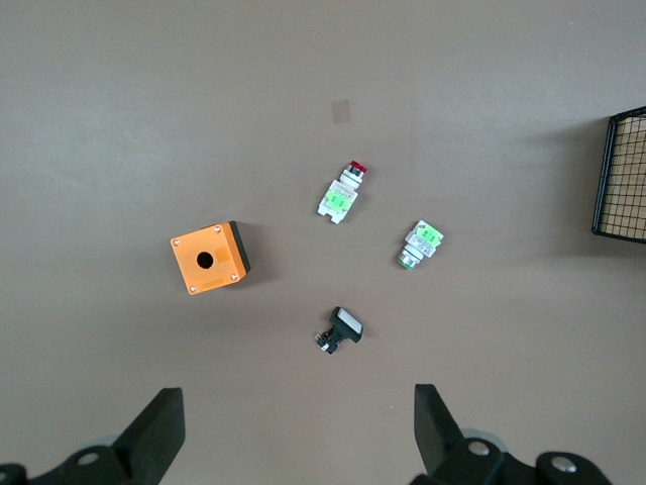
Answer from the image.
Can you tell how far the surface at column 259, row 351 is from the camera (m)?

0.580 m.

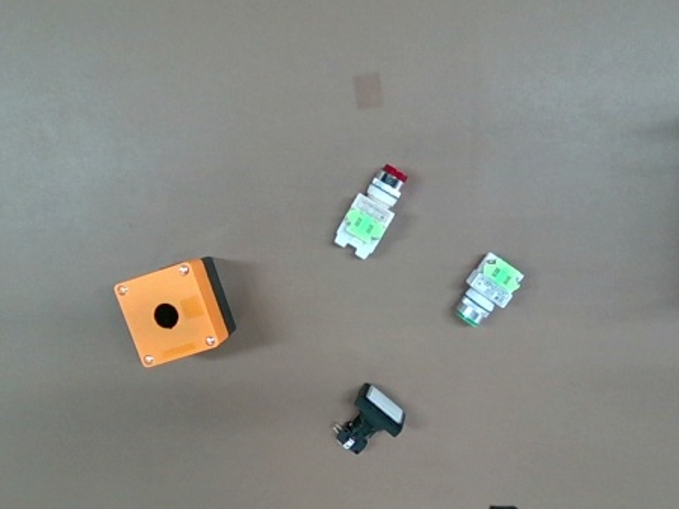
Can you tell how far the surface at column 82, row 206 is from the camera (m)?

0.558 m.

